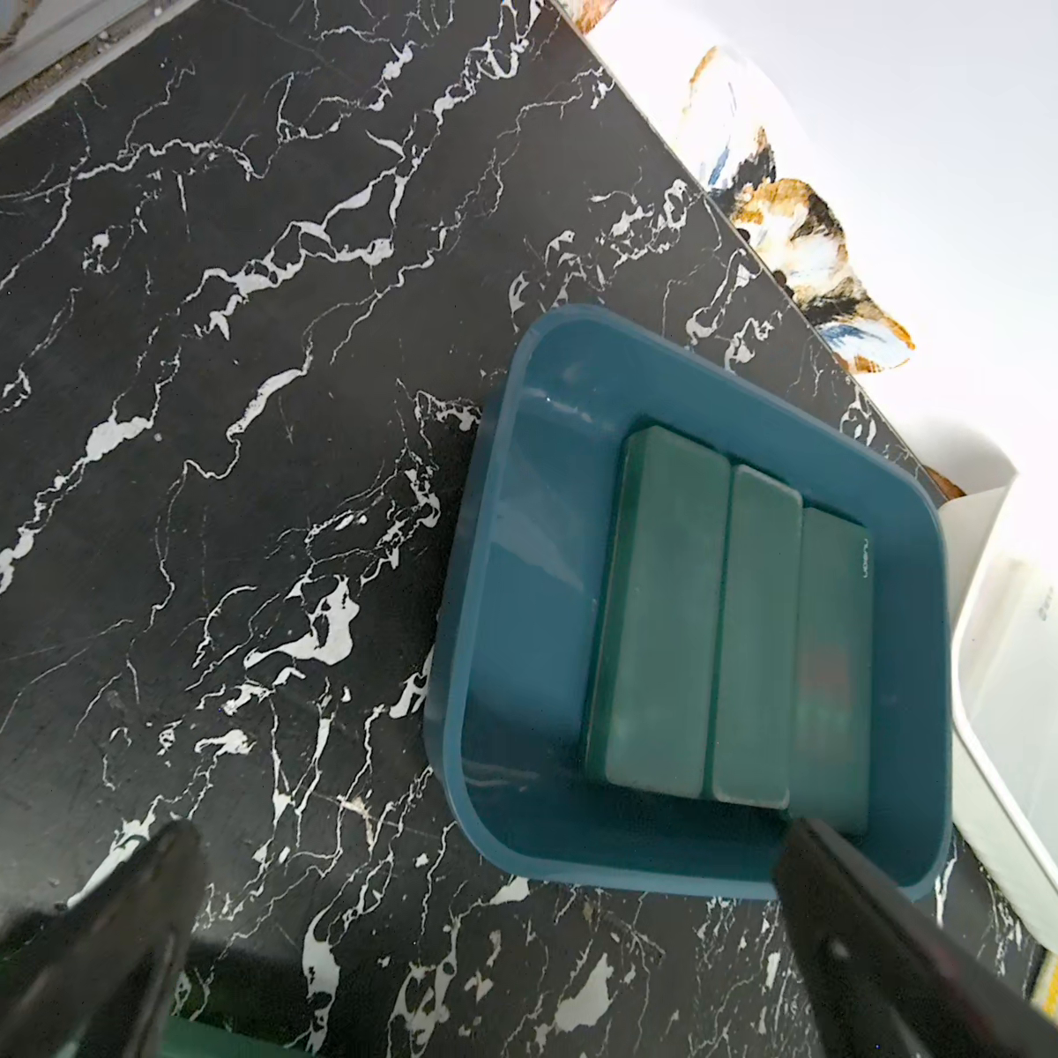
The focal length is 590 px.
**Tell me the distance between the camera and the blue storage box seen at (x=599, y=380).
Options: 21.9 in | 13.4 in**
13.4 in

**Estimate, in the real 3D scene, the distance from the green case seen at (x=652, y=685) to the blue storage box seen at (x=599, y=380).
Options: 6.5 in | 0.7 in | 3.1 in | 1.4 in**
6.5 in

**Along whichever side is longest, how long is the green case seen at (x=652, y=685)?
Options: 22.5 in | 13.0 in | 7.6 in**
7.6 in

**Quick one: depth of the green case seen at (x=652, y=685)?
Options: 4.5 in | 7.7 in | 13.0 in**
13.0 in

